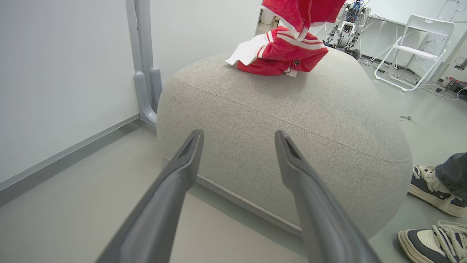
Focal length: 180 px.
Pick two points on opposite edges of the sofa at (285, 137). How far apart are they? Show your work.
Physical span ≈ 52.2 cm
Endpoints: (156, 125), (410, 149)
Span in pixels = √((410 - 156)² + (149 - 125)²) = 255 px
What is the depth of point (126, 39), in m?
0.513
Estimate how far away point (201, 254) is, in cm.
40.1
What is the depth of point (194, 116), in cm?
36.6
